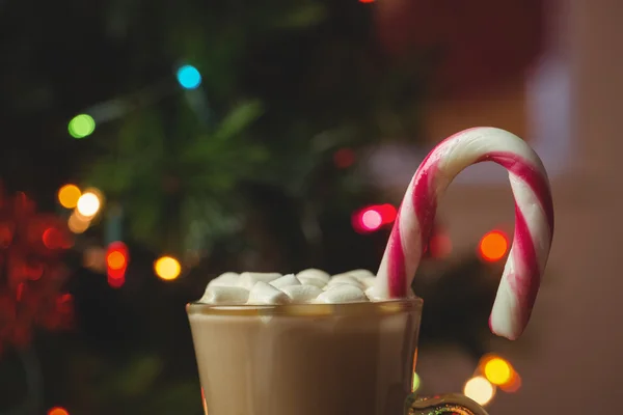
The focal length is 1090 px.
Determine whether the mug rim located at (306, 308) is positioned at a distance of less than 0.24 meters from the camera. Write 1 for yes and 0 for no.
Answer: 0
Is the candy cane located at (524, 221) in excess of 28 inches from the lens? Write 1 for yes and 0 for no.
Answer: 0
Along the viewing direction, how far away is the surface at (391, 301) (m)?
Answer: Somewhere near 0.362 meters.
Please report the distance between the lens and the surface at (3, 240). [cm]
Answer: 50.1 centimeters from the camera.
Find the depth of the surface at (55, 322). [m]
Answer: Its depth is about 0.524 meters.
